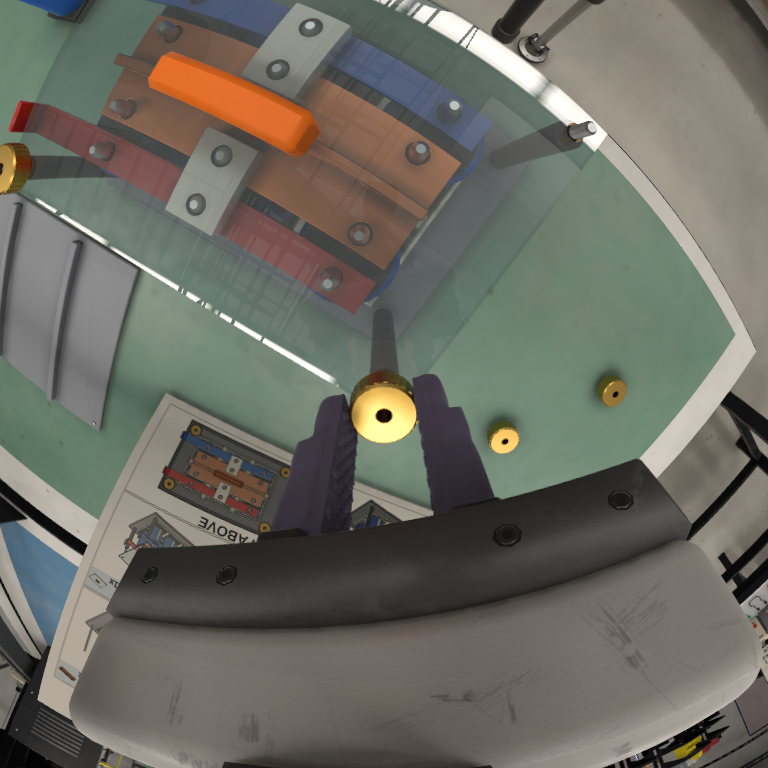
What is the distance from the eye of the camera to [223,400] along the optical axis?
0.310 meters

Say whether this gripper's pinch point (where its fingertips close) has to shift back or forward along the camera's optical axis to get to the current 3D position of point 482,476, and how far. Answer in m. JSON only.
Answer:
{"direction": "back", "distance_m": 0.065}

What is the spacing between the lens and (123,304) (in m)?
0.263

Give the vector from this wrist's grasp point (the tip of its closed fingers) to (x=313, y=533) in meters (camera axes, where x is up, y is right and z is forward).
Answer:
(-0.026, -0.017, -0.068)

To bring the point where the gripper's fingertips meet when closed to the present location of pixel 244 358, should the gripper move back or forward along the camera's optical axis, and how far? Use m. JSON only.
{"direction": "forward", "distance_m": 0.140}

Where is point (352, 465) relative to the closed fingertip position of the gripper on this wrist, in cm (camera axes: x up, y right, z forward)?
(-2.0, -1.1, -2.0)

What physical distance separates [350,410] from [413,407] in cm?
2.4

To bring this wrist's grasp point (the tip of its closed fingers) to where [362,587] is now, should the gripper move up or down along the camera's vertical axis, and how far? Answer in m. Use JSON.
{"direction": "down", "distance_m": 0.023}

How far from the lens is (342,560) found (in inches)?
2.32

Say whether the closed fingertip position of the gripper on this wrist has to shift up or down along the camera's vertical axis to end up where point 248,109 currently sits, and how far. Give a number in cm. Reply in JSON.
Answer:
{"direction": "up", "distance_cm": 9.9}

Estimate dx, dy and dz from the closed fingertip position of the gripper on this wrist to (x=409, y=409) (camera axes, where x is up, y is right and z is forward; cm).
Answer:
(-0.1, 1.0, -0.8)

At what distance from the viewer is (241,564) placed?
0.062 meters

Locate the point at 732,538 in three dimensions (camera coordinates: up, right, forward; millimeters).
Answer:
(-1180, 2661, 1845)

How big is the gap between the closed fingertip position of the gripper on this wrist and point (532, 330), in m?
0.185

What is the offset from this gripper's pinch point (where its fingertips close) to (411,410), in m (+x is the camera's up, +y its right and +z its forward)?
(-0.001, 0.011, -0.008)

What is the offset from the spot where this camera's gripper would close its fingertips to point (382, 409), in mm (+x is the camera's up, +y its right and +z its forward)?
(-1, -1, 4)

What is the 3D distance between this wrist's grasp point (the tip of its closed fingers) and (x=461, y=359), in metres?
0.158

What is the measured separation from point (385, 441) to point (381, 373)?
27mm

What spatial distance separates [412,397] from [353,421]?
0.081ft

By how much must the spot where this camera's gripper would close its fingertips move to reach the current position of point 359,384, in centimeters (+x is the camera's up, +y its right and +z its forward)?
(0.9, -1.0, -0.5)
